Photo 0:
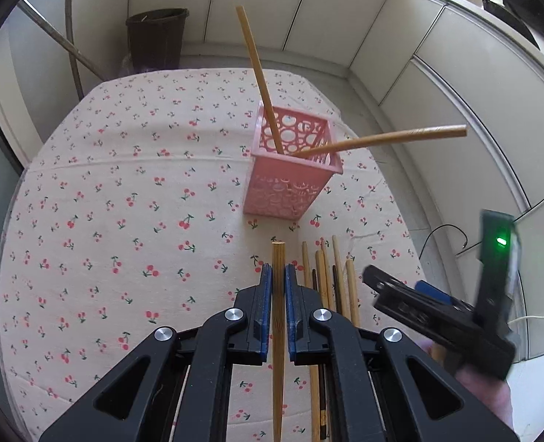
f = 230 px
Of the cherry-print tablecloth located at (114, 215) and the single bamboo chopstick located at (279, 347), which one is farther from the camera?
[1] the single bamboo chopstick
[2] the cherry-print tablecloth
[2]

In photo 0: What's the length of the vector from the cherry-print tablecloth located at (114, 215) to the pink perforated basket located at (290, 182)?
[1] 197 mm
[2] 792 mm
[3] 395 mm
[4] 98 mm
[1]

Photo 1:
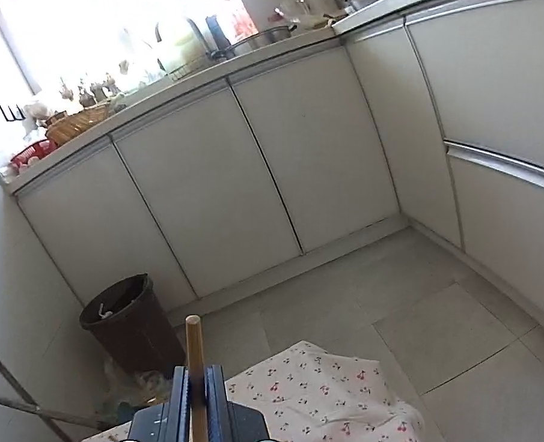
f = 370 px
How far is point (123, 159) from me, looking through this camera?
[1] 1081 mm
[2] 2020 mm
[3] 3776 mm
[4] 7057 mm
[1]

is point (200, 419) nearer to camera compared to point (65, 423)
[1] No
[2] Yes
[2]

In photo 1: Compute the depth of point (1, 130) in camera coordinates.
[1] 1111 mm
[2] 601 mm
[1]

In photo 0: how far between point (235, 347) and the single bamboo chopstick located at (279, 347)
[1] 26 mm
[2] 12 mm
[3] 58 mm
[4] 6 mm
[3]

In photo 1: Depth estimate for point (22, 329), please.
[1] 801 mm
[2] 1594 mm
[1]

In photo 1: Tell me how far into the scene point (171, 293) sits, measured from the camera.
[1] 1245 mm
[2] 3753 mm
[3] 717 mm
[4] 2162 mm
[1]

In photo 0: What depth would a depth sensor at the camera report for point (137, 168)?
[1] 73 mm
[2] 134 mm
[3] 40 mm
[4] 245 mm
[4]

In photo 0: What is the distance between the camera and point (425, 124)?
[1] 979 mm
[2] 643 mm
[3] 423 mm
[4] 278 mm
[2]

